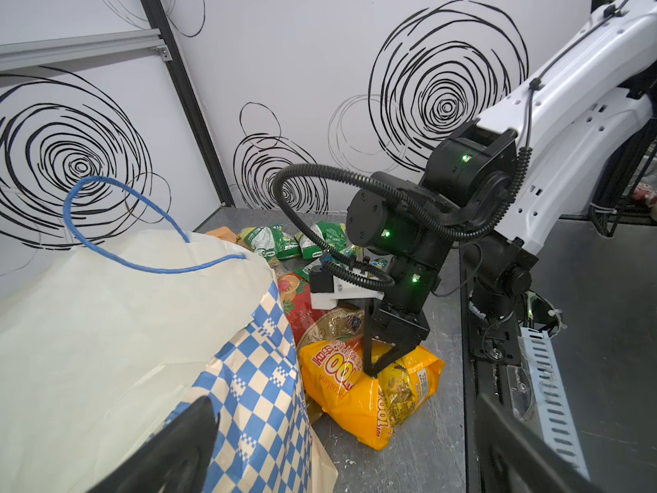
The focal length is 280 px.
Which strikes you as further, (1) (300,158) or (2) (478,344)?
(1) (300,158)

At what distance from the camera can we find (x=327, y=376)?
1.072 feet

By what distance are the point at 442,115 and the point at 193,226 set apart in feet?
2.43

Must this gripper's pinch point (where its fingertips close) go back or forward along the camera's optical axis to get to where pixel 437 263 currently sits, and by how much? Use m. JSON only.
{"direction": "forward", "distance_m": 0.179}

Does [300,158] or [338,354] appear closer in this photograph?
[338,354]

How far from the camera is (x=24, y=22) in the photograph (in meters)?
0.49

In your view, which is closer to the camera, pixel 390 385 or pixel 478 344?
pixel 390 385

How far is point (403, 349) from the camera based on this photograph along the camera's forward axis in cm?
28.6

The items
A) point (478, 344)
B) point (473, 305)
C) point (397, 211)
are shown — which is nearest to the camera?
point (397, 211)

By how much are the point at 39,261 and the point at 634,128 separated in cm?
93.7

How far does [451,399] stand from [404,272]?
0.23 meters

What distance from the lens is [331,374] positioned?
325 mm

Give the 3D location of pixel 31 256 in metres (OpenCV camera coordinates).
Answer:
(-0.539, 0.018, 0.537)

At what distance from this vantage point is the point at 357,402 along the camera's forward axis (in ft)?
1.00

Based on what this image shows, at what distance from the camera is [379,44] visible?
0.57m

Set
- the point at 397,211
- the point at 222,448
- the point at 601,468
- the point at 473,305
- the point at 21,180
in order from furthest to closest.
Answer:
the point at 21,180 → the point at 473,305 → the point at 601,468 → the point at 397,211 → the point at 222,448

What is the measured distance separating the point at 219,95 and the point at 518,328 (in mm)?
851

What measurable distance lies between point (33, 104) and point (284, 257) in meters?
0.51

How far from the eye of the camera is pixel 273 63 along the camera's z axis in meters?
0.67

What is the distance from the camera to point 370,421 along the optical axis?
0.30 m

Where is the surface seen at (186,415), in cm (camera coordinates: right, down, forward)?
(-4.2, 4.7, 8.3)

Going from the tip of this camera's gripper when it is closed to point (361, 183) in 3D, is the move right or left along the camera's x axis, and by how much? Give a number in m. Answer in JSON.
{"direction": "right", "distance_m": 0.020}

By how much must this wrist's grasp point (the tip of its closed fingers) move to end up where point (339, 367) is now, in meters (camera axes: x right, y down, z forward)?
(0.009, 0.083, 0.233)

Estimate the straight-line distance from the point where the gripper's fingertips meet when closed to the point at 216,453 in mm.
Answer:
98

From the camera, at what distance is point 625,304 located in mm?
431

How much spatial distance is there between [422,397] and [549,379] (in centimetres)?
19.3

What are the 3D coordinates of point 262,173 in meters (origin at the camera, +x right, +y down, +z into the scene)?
(-0.200, -0.207, 0.863)
